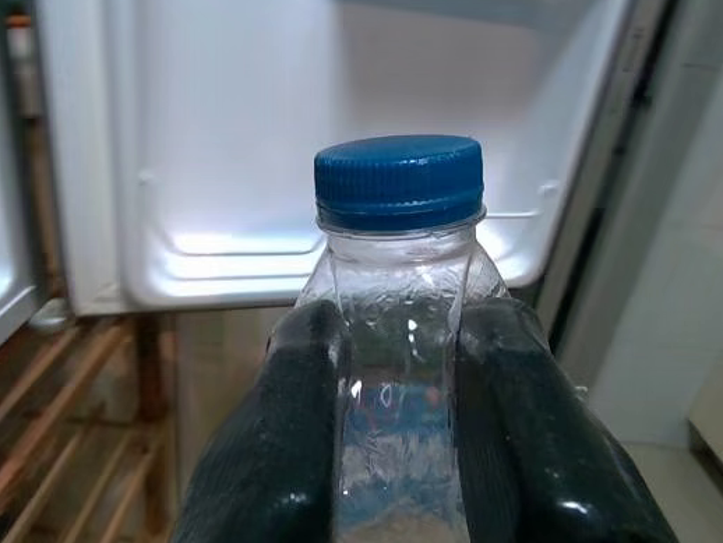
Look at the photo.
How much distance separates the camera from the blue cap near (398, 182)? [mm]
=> I'd say 84 mm.
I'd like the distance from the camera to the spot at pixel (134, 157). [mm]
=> It's 356 mm away.
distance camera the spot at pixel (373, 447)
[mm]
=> I'd estimate 98 mm.
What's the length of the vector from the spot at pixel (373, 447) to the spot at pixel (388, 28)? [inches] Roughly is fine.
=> Straight line: 13 in.
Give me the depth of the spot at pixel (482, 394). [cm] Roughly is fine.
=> Estimated at 7 cm.
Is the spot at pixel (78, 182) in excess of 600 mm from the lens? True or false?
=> false
